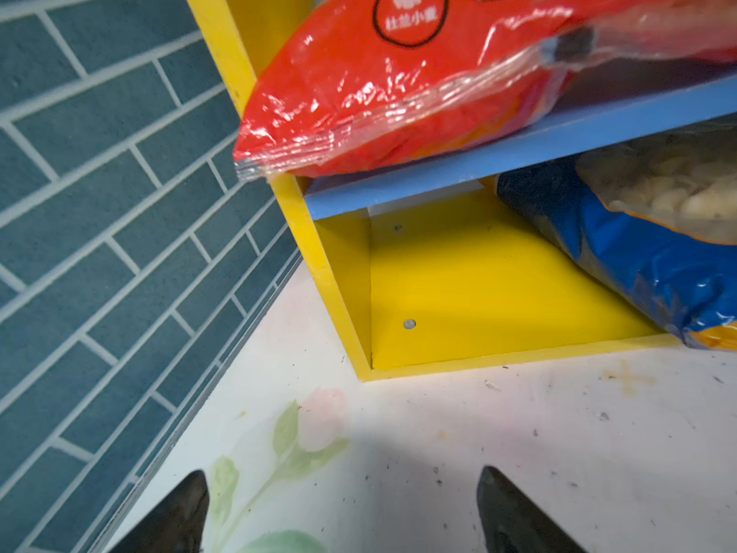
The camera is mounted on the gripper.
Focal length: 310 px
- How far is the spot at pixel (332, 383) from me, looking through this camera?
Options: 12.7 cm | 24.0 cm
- 24.0 cm
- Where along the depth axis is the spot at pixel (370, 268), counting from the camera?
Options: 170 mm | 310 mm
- 310 mm
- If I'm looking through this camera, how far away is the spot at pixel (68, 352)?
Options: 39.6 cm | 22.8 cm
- 22.8 cm
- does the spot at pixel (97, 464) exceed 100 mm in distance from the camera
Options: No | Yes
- Yes
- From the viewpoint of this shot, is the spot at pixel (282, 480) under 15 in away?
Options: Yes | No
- Yes
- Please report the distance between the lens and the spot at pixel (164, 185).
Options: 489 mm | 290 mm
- 290 mm
